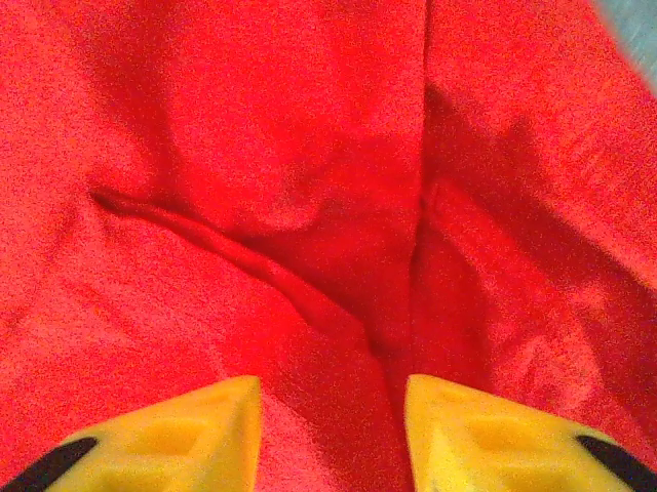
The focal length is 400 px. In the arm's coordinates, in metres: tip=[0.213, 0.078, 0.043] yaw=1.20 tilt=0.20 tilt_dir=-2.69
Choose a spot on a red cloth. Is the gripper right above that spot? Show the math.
Red cloth: at (326, 199)
Where the gripper would land: (342, 353)
Error right in the picture ≈ -0.006 m
Error up in the picture ≈ 0.042 m
Picture right, in the arm's axes = (cos(yaw), sin(yaw)) = (cos(1.20), sin(1.20)) = (0.362, 0.932)
Picture up, in the arm's axes = (-sin(yaw), cos(yaw)) = (-0.932, 0.362)
Move = error right × picture right + error up × picture up = -0.006 × (0.362, 0.932) + 0.042 × (-0.932, 0.362) = (-0.041, 0.010) m
Goal = tip + move = (0.213, 0.078) + (-0.041, 0.010) = (0.172, 0.088) m
Distance to move = √((-0.041)² + 0.010²) = 0.042 m
Lined up (within 0.02 m)? 0.042 ≥ 0.02, so no
